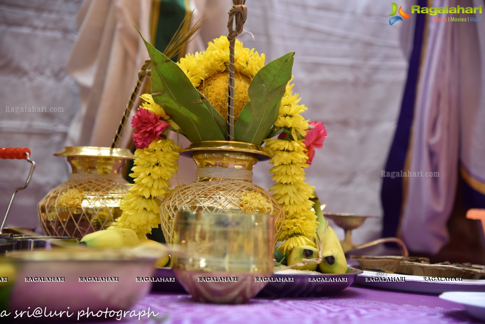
farther-by the hanging rope at pixel (x=131, y=101) vs the bunch of banana at pixel (x=127, y=242)	259 millimetres
distance from the brass pot at pixel (x=221, y=185) to the yellow flower garland at pixel (x=278, y=148)	108 millimetres
estimated depth of the brass bowl at pixel (x=223, y=255)	648 millimetres
spatial distance the bunch of banana at pixel (x=127, y=242) to the hanging rope at pixel (x=131, y=101)	317 millimetres
less depth (the point at (x=302, y=251) vs the point at (x=44, y=78))	The point at (x=302, y=251)
